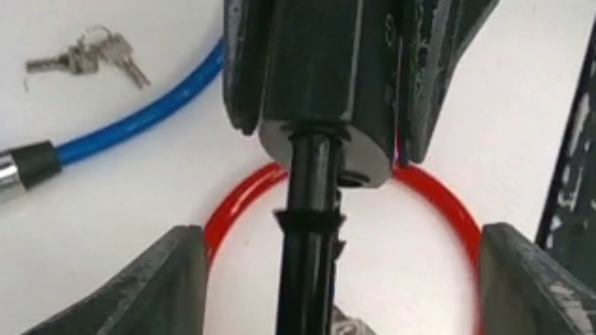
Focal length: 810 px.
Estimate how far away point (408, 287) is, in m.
0.44
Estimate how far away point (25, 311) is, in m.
0.41
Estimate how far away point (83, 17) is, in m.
0.49
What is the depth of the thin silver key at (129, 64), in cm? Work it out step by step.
True size ≈ 3.9 cm
Endpoints: (104, 39), (148, 83)
Size in the image = √((148 - 104)² + (83 - 39)²) = 62 px
Distance from the camera = focal length × true size / size in the image = 810 × 3.9 / 62 = 51.0 cm
